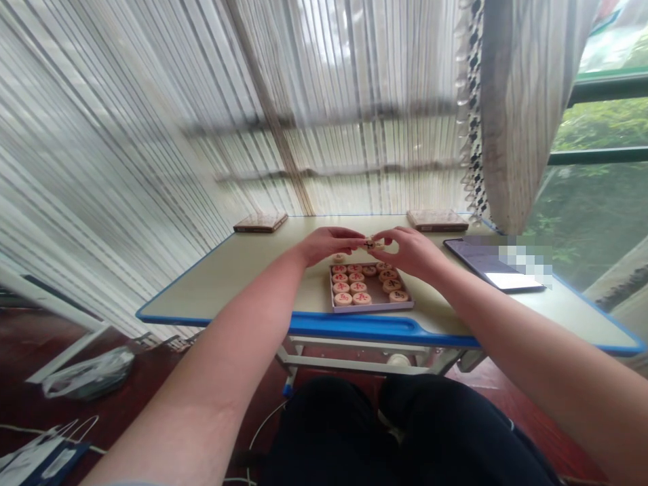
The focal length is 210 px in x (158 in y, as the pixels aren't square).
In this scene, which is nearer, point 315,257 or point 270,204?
point 315,257

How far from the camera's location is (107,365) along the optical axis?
1.02 m

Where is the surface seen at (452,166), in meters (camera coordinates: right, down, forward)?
(0.303, -0.238, 0.490)

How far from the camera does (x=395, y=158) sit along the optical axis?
0.49 m

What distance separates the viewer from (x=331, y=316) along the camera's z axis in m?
0.30

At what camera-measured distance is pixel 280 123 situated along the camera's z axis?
45.8 centimetres

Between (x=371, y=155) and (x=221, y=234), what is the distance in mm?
509

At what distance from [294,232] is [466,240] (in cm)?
46.6

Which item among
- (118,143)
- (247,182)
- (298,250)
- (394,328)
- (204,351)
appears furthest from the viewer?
(247,182)

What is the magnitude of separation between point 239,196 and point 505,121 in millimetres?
628

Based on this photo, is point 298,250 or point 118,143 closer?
point 298,250

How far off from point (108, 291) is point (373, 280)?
1010mm

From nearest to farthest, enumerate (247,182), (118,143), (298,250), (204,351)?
(204,351), (298,250), (118,143), (247,182)

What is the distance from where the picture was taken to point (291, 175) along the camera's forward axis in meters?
0.55

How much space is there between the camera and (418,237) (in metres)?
0.31

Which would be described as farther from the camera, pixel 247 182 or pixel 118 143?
pixel 247 182

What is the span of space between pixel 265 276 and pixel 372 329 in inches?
6.73

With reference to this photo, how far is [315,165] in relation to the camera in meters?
0.51

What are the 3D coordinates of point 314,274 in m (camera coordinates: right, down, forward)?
(-0.017, 0.077, 0.398)

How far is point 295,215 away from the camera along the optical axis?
0.67 metres

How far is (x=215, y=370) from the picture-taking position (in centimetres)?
20.7

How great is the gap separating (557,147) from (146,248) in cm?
615.6

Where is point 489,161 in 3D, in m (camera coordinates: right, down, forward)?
(0.300, -0.195, 0.375)
